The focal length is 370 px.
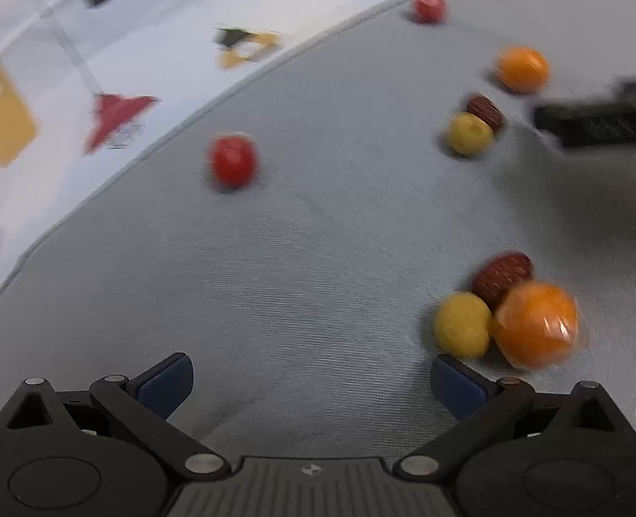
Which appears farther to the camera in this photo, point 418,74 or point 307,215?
point 418,74

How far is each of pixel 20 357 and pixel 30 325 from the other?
0.083 feet

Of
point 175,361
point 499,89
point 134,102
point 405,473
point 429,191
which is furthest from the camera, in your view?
point 134,102

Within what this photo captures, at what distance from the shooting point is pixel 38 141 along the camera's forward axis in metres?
0.263

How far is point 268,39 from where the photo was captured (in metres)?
0.285

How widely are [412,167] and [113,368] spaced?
0.197 metres

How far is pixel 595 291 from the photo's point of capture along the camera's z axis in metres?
0.138

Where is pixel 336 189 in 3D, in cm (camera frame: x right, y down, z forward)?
(1.0, -3.7, 19.5)

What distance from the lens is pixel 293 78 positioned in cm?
25.3

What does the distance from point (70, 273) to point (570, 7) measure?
53.3 centimetres

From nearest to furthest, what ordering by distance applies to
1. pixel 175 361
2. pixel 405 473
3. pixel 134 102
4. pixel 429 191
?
pixel 405 473, pixel 175 361, pixel 429 191, pixel 134 102

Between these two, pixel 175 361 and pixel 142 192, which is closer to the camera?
pixel 175 361

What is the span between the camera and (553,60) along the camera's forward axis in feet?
0.711

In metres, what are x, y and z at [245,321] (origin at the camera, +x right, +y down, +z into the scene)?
(-0.034, 0.029, 0.169)

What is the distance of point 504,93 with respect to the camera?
8.16 inches

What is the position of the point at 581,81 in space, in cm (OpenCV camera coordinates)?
(20.1, -13.7, 20.1)

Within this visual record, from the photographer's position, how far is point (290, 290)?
172 millimetres

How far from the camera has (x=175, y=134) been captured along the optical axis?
0.830 feet

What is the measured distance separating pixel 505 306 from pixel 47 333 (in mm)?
264

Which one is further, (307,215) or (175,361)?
(307,215)

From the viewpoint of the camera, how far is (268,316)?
16.8 cm

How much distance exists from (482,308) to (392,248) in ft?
0.173

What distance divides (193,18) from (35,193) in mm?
225
